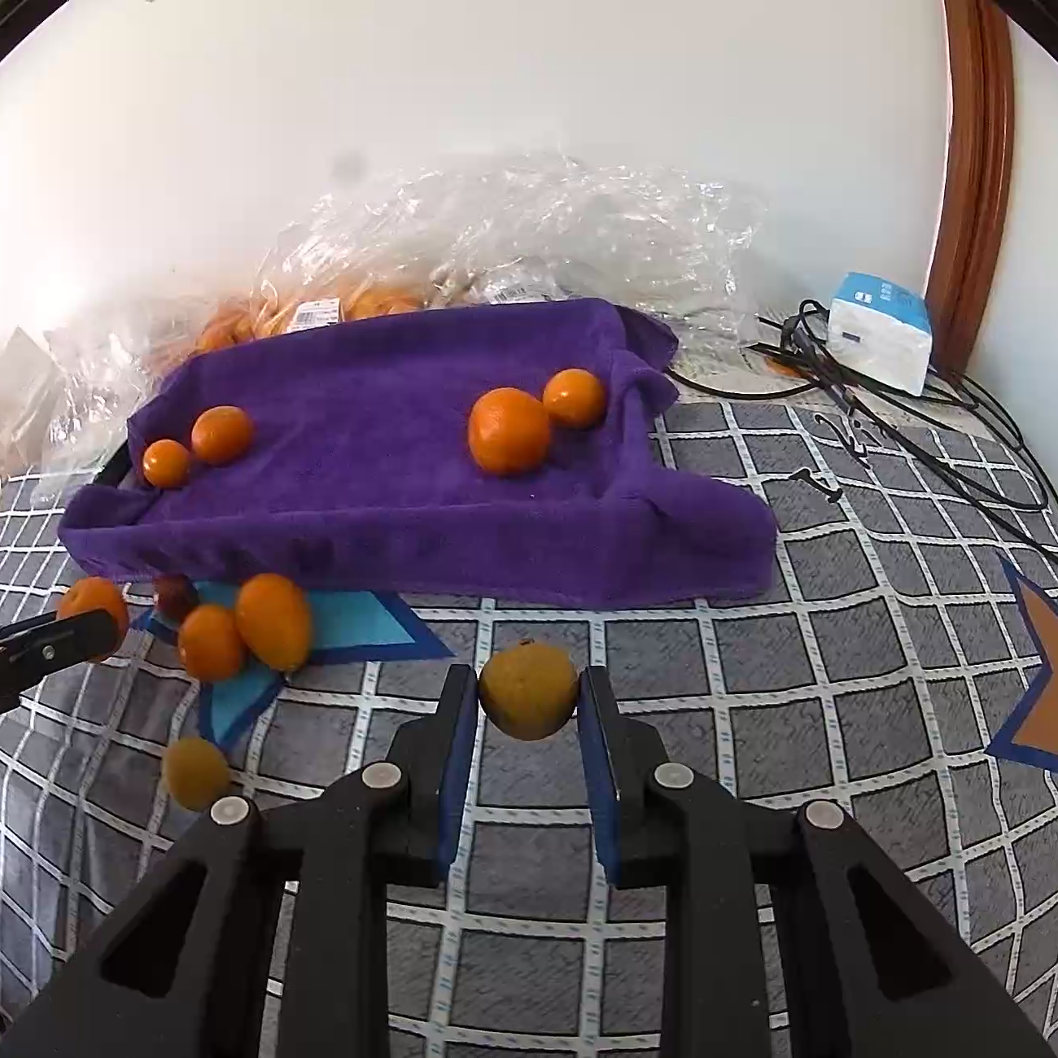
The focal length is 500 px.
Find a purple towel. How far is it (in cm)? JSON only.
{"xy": [360, 487], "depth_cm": 24.5}
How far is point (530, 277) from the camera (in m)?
0.335
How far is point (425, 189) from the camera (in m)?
0.321
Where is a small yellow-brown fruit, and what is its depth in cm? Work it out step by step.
Pixel: (527, 681)
Endpoints: (486, 712), (575, 668)
Span in pixels = √((575 - 486)² + (712 - 668)²) = 99 px
True span ≈ 2.3 cm
Distance = focal length · true span / span in pixels = 500 · 2.3 / 99 = 11.6 cm
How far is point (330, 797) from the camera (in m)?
0.070
